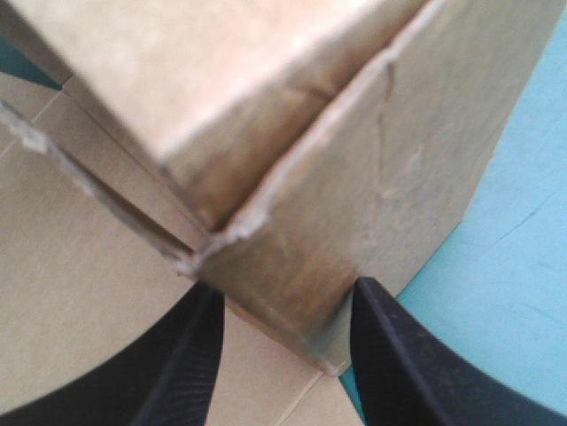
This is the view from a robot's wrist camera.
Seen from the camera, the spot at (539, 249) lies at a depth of 21.5 cm.
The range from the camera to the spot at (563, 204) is 21.8 cm.
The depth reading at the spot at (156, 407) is 6.3 cm.
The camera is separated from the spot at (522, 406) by 6.5 cm.
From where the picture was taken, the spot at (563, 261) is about 21.1 cm away.
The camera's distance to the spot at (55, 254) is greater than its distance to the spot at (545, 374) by 9.0 cm.
